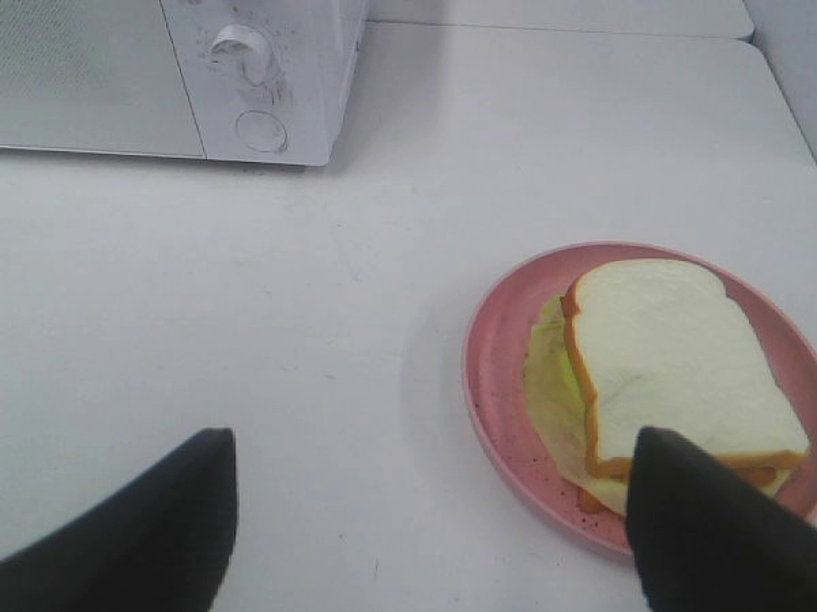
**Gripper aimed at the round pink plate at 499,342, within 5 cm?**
Nope.

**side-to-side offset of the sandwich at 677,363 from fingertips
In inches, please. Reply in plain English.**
Centering the tool tip on the sandwich at 677,363 calls for a sideways translation of 5.2 in right.

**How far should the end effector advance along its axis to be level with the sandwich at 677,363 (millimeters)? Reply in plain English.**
Only counting the approach direction, the sandwich at 677,363 is forward of the fingertip plane by 222 mm.

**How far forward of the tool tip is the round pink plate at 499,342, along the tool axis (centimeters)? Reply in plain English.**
Counting only the direction the gripper points, the round pink plate at 499,342 is ahead of the jaw tips by 28.4 cm.

